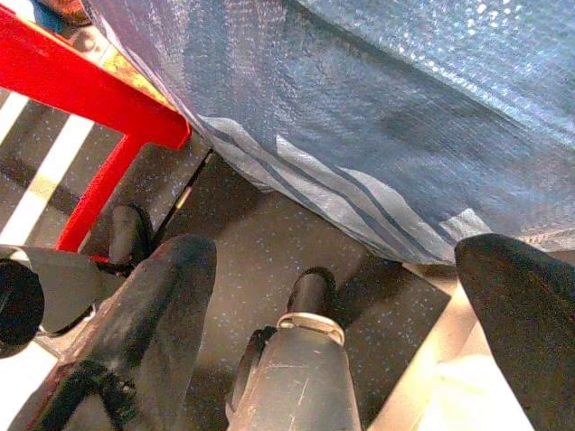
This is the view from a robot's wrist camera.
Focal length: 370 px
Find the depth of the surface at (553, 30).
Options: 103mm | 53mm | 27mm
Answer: 103mm
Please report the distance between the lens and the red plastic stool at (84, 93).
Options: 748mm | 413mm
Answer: 413mm
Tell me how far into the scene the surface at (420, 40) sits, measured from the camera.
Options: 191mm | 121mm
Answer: 121mm
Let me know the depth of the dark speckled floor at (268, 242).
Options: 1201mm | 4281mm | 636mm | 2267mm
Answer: 636mm
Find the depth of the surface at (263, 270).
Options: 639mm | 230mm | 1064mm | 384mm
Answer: 639mm
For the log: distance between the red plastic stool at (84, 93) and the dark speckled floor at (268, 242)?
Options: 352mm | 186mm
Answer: 352mm
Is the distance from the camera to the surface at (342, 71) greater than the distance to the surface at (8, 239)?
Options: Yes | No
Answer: No
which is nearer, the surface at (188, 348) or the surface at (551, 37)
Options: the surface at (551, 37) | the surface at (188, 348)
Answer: the surface at (188, 348)
